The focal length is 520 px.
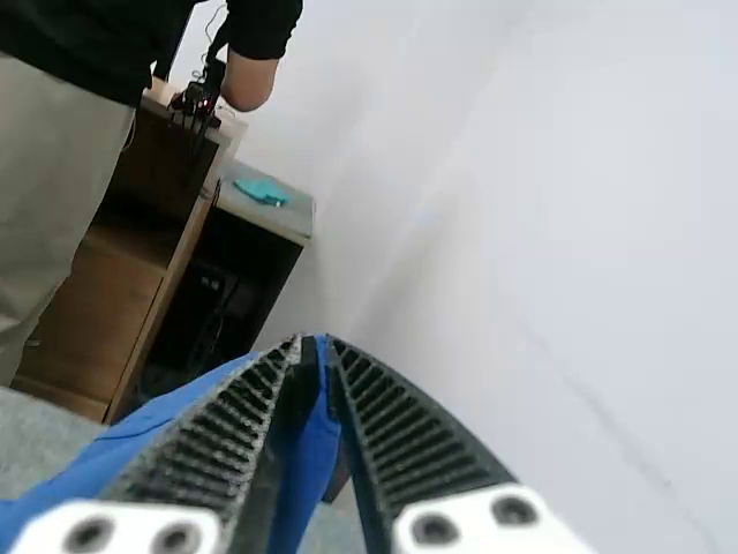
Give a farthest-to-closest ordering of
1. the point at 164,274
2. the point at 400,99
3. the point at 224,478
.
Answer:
1. the point at 400,99
2. the point at 164,274
3. the point at 224,478

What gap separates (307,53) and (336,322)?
0.816 metres

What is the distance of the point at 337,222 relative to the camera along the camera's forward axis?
5.294 feet

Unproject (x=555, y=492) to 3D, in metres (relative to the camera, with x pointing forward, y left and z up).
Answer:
(0.714, -0.262, -0.300)

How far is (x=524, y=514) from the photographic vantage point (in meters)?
0.080

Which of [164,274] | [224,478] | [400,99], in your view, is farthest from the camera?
[400,99]

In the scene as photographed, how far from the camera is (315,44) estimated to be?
1.485 meters

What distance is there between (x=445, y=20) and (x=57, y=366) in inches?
51.28

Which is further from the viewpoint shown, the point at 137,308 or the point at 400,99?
the point at 400,99

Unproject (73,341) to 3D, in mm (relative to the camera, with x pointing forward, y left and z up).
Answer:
(1164, 638, -155)

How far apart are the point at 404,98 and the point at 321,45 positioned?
0.908 ft

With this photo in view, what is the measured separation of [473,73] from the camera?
145.3cm

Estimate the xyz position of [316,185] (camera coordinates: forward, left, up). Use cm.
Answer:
(160.9, 14.0, 26.4)

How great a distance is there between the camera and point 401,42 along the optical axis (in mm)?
1462

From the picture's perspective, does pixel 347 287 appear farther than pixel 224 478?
Yes

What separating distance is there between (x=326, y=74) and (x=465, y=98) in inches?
15.76

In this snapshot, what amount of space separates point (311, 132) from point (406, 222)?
39.0 cm

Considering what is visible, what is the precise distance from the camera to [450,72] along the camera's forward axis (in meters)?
1.461

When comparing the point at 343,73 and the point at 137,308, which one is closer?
the point at 137,308

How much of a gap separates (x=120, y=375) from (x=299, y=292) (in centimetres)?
62.4

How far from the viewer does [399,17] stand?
1444 mm

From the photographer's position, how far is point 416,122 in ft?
4.949

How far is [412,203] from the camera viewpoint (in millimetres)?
1564
